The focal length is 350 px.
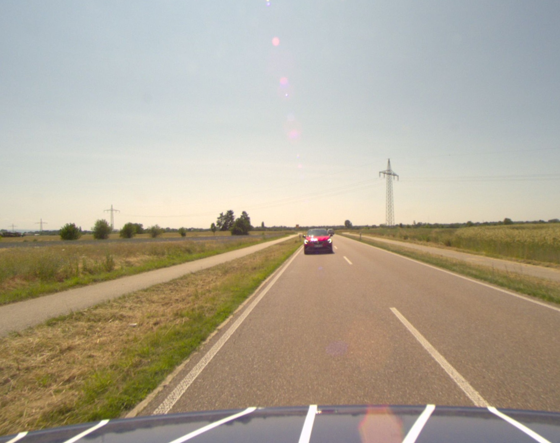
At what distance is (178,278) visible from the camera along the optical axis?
574 inches

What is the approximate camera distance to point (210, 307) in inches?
300

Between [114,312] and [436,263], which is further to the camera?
[436,263]

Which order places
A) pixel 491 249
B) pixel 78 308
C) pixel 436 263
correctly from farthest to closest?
pixel 491 249
pixel 436 263
pixel 78 308

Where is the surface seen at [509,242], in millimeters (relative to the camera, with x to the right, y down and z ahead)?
(13417, 1240, 18905)

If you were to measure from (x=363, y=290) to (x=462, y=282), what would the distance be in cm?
309

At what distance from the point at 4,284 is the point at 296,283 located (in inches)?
346

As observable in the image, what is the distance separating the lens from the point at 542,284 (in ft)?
32.4

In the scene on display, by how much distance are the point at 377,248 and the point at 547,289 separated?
16.7 meters

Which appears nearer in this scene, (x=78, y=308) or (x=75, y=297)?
(x=78, y=308)

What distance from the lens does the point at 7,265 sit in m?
12.5

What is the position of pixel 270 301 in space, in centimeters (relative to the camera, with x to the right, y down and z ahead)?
(-18, 189, 820)

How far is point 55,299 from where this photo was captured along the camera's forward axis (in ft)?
35.6

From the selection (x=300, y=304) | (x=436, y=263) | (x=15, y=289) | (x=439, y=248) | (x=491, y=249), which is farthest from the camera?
(x=439, y=248)

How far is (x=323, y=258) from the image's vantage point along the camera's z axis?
1908 cm

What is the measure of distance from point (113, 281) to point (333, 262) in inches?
371

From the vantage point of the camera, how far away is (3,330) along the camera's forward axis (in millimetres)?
7409

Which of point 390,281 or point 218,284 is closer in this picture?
point 390,281

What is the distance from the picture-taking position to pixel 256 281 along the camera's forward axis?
10875 millimetres

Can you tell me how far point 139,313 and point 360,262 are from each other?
1021 cm

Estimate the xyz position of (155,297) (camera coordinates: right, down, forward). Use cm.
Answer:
(-351, 219, 1039)

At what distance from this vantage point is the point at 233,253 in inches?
1127

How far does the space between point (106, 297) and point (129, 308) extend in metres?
2.08
